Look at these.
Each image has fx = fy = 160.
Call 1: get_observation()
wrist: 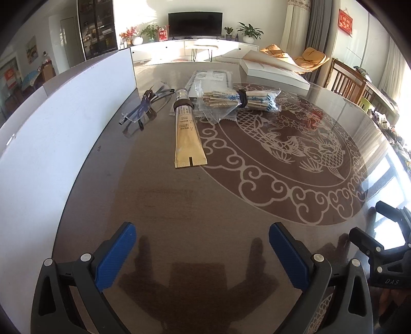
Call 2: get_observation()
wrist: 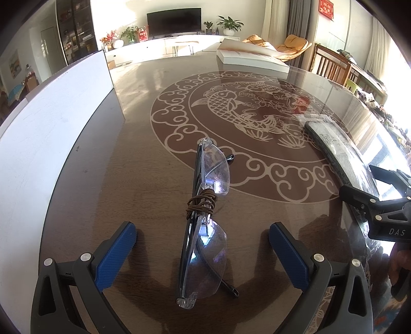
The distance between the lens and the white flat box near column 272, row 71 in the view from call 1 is 339 millimeters.
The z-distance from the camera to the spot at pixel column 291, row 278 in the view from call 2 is 64 millimeters.
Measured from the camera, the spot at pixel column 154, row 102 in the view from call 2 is 216 millimeters away.
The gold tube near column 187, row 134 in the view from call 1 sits 175 millimeters from the camera.
